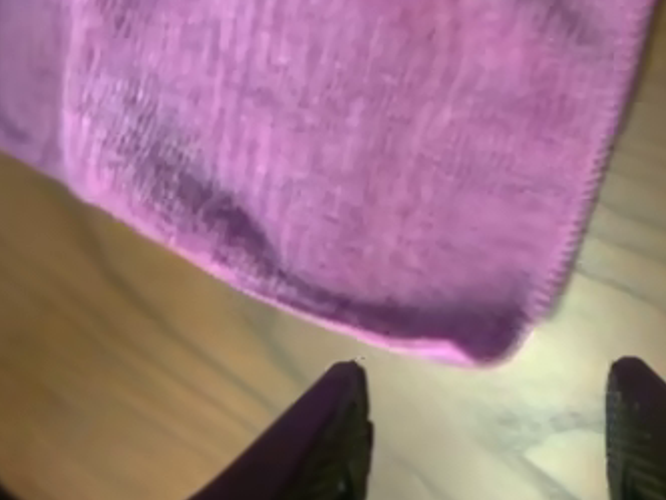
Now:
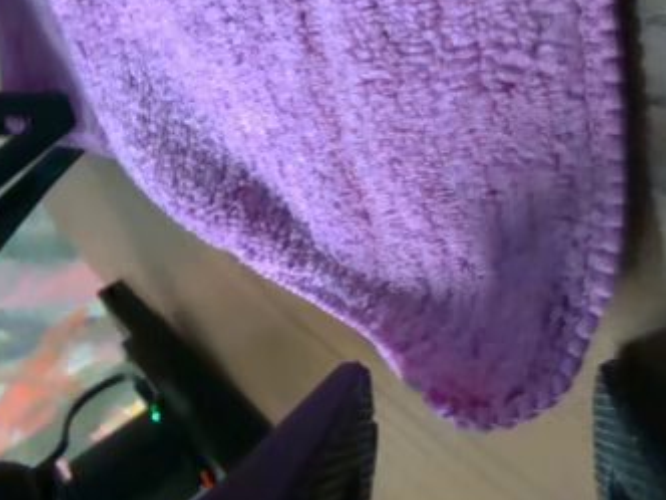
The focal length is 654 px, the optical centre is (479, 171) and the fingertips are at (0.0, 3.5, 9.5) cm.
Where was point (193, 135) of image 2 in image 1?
[184, 160]
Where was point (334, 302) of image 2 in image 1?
[297, 306]
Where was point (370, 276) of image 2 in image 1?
[336, 292]
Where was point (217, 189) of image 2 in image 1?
[201, 205]
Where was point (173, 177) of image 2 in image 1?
[154, 185]
